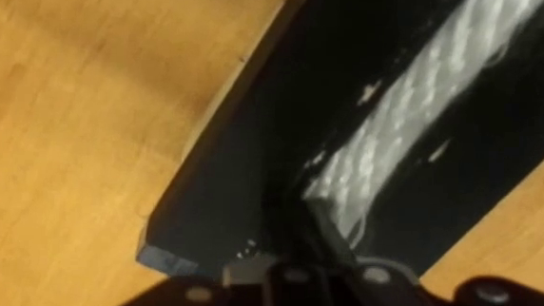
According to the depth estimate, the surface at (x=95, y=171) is 23.7 cm from the camera.
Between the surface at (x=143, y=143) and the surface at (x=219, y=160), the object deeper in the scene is the surface at (x=143, y=143).
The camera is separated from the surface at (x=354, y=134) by 16.1 cm.
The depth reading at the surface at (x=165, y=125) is 22.6 cm.
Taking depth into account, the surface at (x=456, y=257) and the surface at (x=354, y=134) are 11.7 cm apart.
